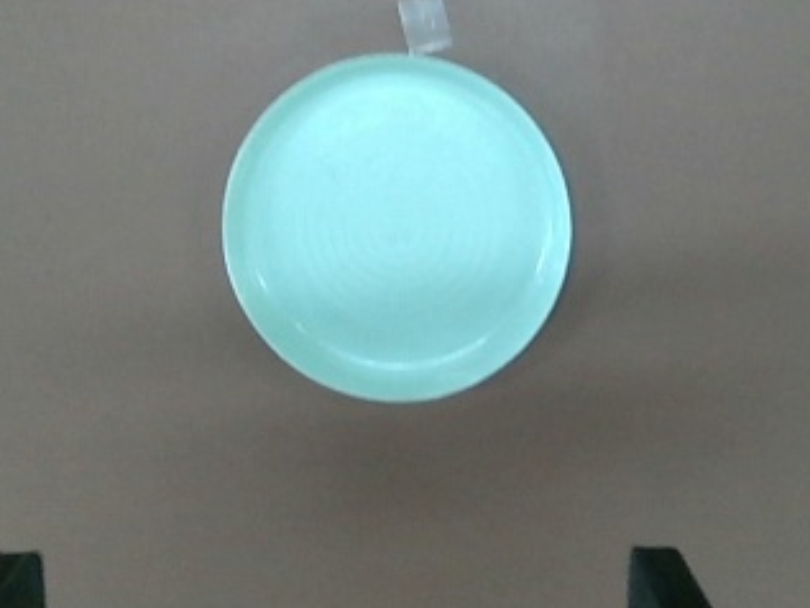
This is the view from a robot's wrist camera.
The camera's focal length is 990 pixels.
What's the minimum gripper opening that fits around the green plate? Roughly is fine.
18 cm

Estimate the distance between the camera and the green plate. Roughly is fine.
53 cm

